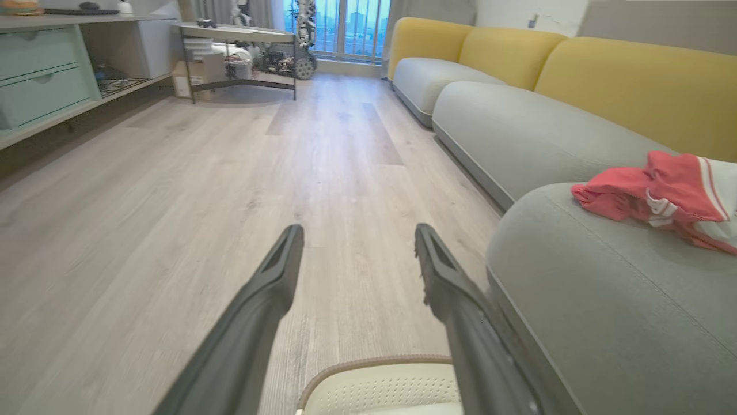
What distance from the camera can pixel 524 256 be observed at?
57.1cm

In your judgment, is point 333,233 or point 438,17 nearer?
point 333,233

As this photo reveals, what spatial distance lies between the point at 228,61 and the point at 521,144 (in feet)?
7.769

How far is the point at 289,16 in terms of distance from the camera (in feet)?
10.353

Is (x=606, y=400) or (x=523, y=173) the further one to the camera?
(x=523, y=173)

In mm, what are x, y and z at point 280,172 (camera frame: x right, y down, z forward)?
(-373, -114, 1230)

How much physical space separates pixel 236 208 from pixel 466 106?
44.92 inches

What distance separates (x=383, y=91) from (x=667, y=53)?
7.058 feet

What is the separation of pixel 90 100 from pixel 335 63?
2.668 metres

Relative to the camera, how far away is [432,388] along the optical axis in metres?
0.458

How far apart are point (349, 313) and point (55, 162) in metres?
1.406

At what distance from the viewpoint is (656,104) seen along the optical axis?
1033mm

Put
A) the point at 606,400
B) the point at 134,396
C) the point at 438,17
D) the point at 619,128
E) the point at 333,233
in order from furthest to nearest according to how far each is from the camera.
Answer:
the point at 438,17, the point at 619,128, the point at 333,233, the point at 134,396, the point at 606,400

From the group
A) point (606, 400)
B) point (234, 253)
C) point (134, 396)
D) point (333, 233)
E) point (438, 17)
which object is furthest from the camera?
point (438, 17)

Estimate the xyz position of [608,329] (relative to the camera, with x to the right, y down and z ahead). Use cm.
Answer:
(35.6, 19.3, 39.5)

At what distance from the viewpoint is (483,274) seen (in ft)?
2.711

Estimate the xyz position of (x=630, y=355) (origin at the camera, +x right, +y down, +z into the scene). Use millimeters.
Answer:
(361, 216, 362)

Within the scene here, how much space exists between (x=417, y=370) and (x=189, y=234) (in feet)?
2.494

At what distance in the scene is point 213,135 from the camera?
149.4 centimetres

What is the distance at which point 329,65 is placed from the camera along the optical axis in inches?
135.99

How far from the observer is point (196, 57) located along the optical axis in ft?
6.031

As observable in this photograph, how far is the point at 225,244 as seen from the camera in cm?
83.1

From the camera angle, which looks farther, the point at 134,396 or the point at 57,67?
the point at 57,67
